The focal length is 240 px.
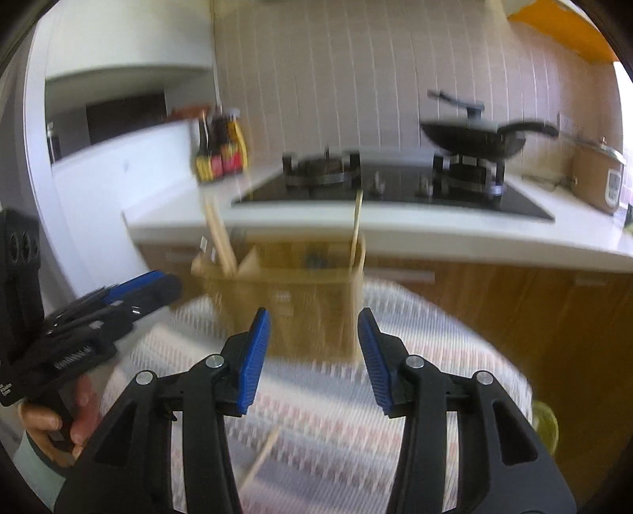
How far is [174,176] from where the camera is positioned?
2.313 ft

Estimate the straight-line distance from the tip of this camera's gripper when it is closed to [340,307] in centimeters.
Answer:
10.4

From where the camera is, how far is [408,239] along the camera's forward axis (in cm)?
35.4

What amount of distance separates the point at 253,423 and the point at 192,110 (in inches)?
39.71

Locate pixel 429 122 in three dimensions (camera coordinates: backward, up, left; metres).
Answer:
(-0.472, 0.323, -0.273)

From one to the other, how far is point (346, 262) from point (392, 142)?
71.9 centimetres

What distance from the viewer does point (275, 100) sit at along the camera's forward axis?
81.0 cm

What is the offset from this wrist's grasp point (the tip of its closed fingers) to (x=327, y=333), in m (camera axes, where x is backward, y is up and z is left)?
(-0.127, -0.046, -0.012)

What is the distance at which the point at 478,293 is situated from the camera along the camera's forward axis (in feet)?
1.27

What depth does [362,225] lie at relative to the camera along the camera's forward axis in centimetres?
36.7

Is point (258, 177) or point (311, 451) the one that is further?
point (258, 177)

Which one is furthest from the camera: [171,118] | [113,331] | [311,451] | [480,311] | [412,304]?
[171,118]

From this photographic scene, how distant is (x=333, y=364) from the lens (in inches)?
11.28

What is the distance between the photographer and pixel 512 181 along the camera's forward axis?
1.857 feet

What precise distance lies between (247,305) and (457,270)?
0.34 meters

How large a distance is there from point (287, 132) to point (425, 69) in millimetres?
595

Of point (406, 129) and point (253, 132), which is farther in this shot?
point (253, 132)

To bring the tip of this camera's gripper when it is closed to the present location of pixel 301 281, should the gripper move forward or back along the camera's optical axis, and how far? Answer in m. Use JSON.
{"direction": "forward", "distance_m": 0.087}

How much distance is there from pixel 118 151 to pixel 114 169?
5.5cm

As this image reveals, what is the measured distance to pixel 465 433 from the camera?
5.2 centimetres

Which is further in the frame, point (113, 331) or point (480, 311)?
point (480, 311)

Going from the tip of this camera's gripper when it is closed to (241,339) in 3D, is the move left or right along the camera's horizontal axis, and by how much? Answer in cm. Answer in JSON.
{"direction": "left", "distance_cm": 3.2}

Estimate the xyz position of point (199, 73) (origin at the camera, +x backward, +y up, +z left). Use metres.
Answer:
(-0.757, 0.815, 0.514)

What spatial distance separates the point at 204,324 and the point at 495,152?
69.0 centimetres

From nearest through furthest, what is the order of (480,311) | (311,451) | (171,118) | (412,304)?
1. (311,451)
2. (412,304)
3. (480,311)
4. (171,118)

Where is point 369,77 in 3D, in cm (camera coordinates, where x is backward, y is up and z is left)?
(-68.0, 64.4, -19.3)

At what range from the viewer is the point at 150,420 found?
4.7cm
